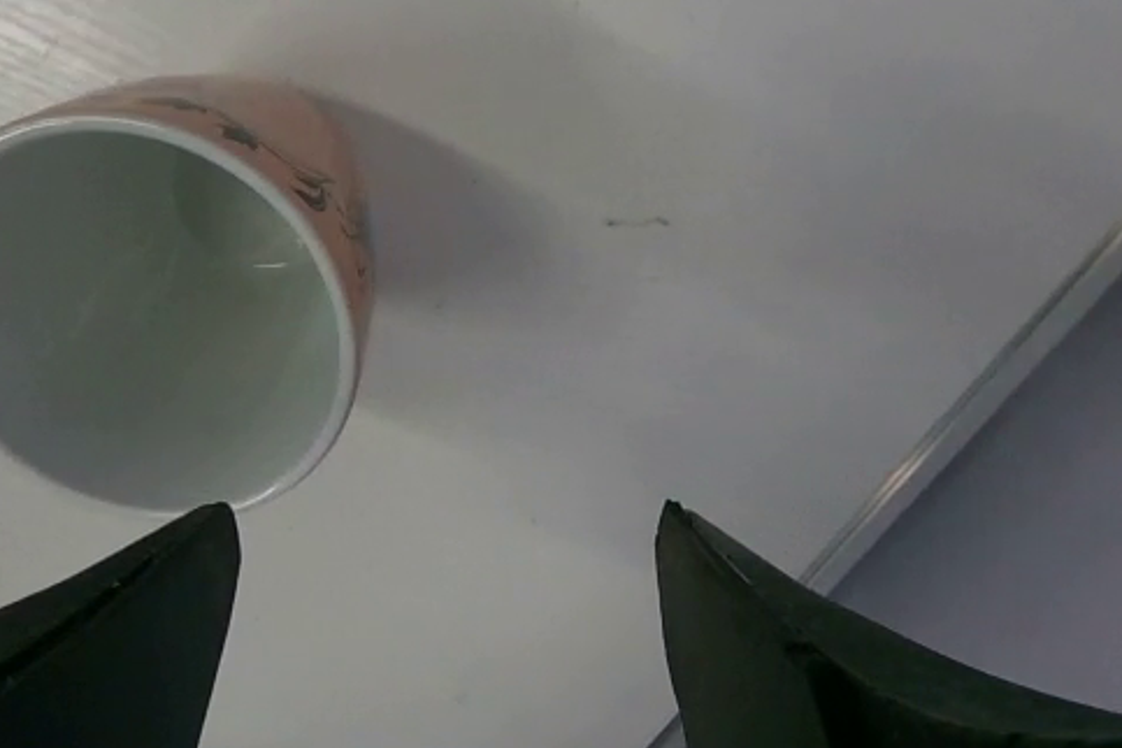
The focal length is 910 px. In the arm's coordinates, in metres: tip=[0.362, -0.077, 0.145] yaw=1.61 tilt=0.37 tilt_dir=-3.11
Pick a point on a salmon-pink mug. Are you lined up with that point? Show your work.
Salmon-pink mug: pixel (135, 289)
Where the gripper would land: (463, 256)
Error right in the image ≈ -0.079 m
Error up in the image ≈ 0.007 m (as if seen from straight overhead; perspective puts the point's pixel below the landing spot)
Image right, in the arm's axes = (cos(yaw), sin(yaw)) = (cos(1.61), sin(1.61)) = (-0.039, 0.999)
Image up, in the arm's axes = (-sin(yaw), cos(yaw)) = (-0.999, -0.039)
Move = error right × image right + error up × image up = -0.079 × (-0.039, 0.999) + 0.007 × (-0.999, -0.039) = (-0.004, -0.079) m
Target = tip + move = (0.362, -0.077) + (-0.004, -0.079) = (0.358, -0.156) m
Length of the move = √((-0.004)² + (-0.079)²) = 0.079 m
Lined up (within 0.02 m)? 0.079 ≥ 0.02, so no
